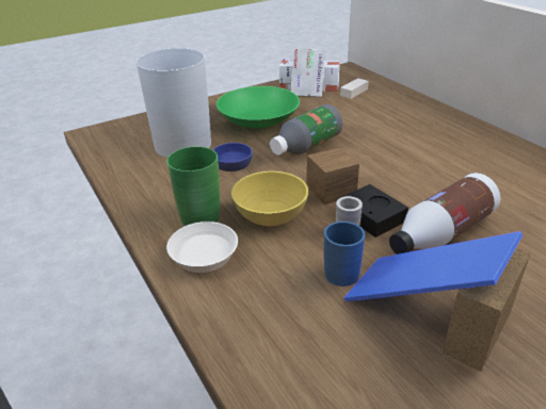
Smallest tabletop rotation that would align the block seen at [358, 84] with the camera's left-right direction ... 49°
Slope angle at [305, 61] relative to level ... 58°
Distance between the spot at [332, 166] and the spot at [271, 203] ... 10.9 centimeters
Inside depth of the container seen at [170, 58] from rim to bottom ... 16.2 centimeters
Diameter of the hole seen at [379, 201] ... 3.1 centimeters
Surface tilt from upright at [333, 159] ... 90°
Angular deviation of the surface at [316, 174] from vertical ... 1°
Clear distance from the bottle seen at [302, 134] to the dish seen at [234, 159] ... 3.2 centimeters
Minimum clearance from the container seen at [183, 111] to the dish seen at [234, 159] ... 3.3 centimeters
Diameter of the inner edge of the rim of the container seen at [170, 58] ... 11.3 centimeters
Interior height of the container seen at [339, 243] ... 6.0 centimeters
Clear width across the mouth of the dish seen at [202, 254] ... 9.1 centimeters
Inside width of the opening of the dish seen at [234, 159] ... 6.8 centimeters
